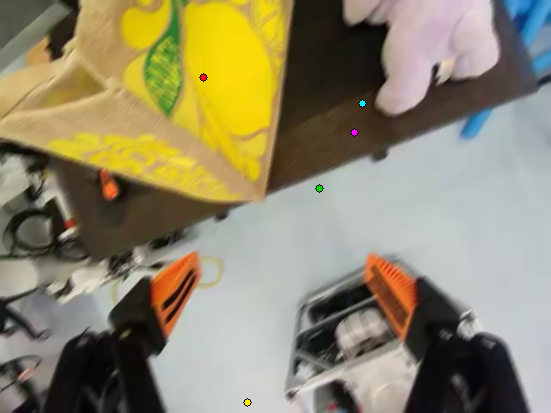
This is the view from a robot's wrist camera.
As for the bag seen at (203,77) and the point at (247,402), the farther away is the point at (247,402).
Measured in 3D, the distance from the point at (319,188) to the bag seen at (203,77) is 805 mm.
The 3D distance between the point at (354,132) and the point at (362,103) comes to 56 mm.
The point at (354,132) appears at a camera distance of 410 mm.
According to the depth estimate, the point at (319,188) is 1030 mm from the camera.
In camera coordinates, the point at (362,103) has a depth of 403 mm.
